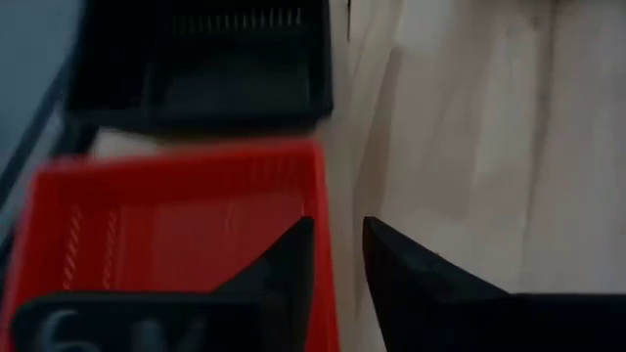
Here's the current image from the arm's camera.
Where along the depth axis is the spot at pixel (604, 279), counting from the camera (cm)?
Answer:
21.8 centimeters
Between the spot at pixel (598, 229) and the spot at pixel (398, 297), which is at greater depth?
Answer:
the spot at pixel (598, 229)
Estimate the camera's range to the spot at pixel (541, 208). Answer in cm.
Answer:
23.1 centimeters
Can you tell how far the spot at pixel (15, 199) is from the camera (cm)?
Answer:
25.8 centimeters
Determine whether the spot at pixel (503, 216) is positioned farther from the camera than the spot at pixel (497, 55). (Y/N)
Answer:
N
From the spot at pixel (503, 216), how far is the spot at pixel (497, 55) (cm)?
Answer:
14.3 centimeters
